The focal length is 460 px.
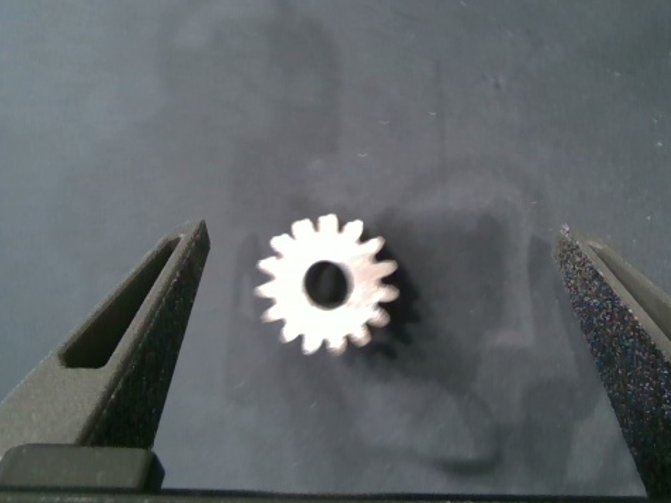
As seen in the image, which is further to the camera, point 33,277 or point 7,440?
point 33,277

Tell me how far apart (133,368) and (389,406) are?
4.14 inches

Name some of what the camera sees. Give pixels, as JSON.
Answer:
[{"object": "loose gear", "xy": [325, 283]}]

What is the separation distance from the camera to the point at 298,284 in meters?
0.141

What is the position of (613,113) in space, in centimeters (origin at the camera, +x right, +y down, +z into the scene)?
(9.4, -4.6, 15.1)

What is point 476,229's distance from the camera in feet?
0.516

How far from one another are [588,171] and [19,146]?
0.209 metres

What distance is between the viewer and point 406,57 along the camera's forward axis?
15.9cm

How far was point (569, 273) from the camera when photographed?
116 millimetres

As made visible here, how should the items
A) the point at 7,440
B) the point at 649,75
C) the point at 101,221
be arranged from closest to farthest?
the point at 7,440 < the point at 649,75 < the point at 101,221

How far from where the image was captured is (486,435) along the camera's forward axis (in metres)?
0.159

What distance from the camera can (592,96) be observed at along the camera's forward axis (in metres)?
0.152

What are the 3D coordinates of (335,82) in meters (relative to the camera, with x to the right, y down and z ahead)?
(0.000, -0.060, 0.162)

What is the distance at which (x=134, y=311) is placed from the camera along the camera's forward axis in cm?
9.4

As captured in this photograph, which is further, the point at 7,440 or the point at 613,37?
the point at 613,37

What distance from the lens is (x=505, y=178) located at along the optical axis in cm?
15.6

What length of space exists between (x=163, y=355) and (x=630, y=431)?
0.315ft

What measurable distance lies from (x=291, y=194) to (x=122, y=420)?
10.3cm
